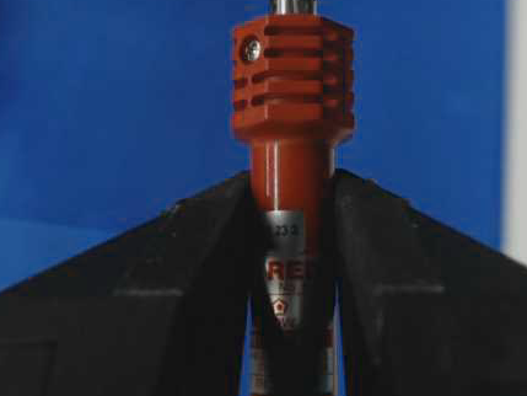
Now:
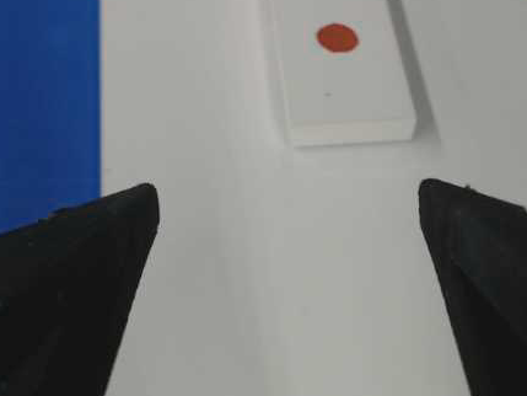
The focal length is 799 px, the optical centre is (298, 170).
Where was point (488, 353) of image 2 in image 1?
on the gripper
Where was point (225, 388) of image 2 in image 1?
out of view
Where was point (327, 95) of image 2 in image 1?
out of view
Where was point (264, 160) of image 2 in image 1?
out of view
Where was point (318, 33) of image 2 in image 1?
out of view
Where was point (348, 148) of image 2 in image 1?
out of view
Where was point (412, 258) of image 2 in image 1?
out of view
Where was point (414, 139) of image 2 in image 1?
out of view
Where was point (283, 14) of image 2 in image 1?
out of view
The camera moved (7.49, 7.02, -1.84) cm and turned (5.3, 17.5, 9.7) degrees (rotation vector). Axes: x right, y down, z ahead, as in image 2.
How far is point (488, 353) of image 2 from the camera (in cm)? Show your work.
Same point in image 1: it moves with the camera, so can't triangulate
Depth by eye ≈ 12.6 cm
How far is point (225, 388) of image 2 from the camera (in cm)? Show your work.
Same point in image 1: out of view, so can't triangulate
Depth by eye ≈ 28.9 cm
